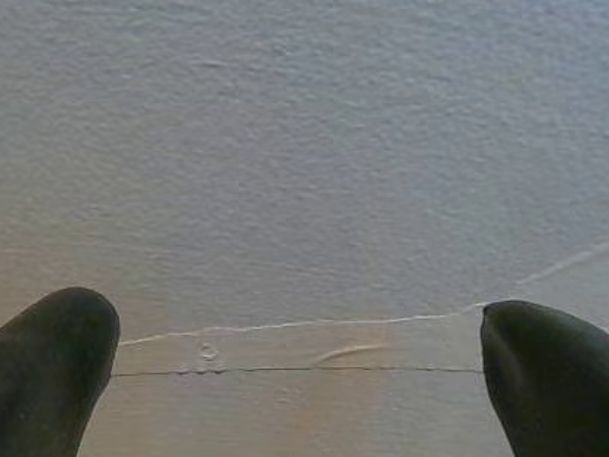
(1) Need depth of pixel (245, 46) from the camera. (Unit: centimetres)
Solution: 11 centimetres
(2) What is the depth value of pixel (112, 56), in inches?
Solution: 4 inches
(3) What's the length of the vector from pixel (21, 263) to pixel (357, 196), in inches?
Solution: 3 inches
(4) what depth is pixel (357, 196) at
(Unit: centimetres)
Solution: 13 centimetres
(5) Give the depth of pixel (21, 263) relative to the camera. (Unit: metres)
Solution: 0.13 metres
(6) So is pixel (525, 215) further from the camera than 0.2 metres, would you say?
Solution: no
